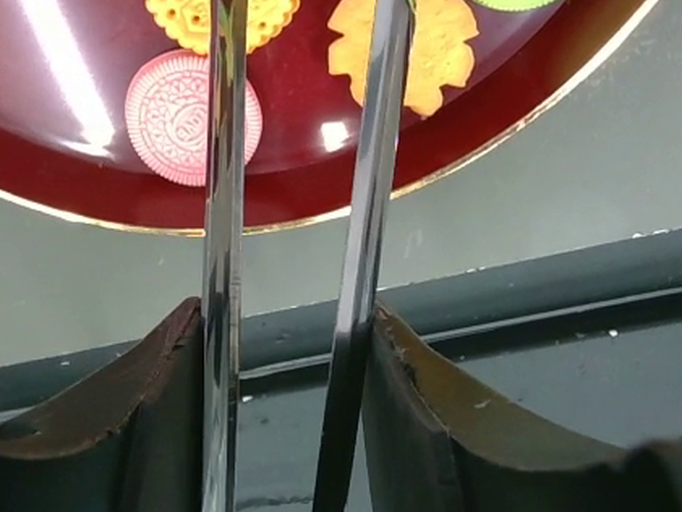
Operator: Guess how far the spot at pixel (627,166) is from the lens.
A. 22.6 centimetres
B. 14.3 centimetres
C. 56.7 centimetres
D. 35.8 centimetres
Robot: A
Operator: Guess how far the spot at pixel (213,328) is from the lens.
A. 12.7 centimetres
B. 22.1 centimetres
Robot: A
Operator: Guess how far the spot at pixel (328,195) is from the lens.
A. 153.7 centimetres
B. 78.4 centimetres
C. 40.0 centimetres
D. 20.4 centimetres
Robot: D
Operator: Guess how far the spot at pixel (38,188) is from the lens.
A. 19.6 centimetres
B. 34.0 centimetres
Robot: A
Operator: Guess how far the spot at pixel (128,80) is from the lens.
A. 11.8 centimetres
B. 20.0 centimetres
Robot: B
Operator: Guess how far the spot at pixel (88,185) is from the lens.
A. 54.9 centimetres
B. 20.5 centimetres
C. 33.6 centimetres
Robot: B
